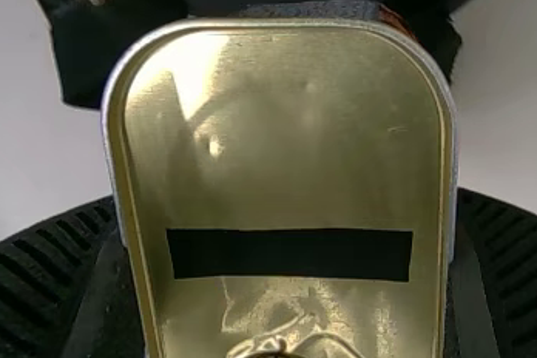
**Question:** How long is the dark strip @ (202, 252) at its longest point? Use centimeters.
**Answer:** 4.0 cm.

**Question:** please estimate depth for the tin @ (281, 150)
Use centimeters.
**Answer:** 9.5 cm.

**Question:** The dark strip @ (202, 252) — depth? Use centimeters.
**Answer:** 10.1 cm.

